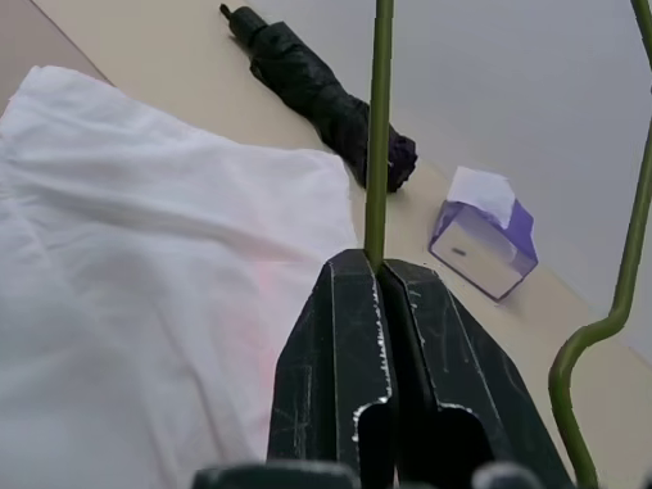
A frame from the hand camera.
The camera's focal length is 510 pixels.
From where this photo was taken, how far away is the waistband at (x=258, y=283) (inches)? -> That's 12 inches.
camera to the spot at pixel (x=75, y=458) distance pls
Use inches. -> I'd estimate 7 inches.
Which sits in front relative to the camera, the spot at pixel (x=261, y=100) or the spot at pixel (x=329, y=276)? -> The spot at pixel (x=329, y=276) is nearer the lens.
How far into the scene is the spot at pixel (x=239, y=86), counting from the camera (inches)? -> I'd estimate 22 inches.
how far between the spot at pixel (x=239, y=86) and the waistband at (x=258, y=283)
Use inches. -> Roughly 12 inches.
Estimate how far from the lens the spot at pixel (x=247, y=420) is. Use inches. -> The spot at pixel (x=247, y=420) sits about 9 inches away.
